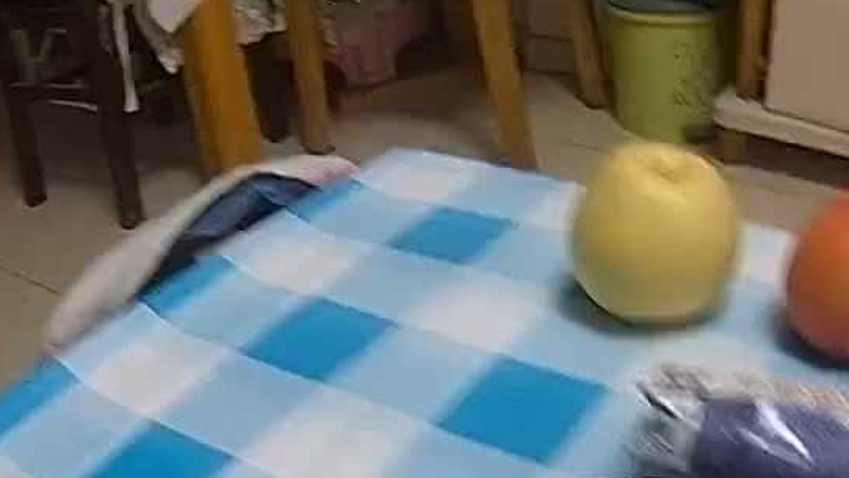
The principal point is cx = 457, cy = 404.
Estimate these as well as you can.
(1) Taking the camera as the origin, where is the yellow apple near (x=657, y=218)? Express it as x, y, z in mm along x right, y up, z backward.
Solution: (90, 67, -402)
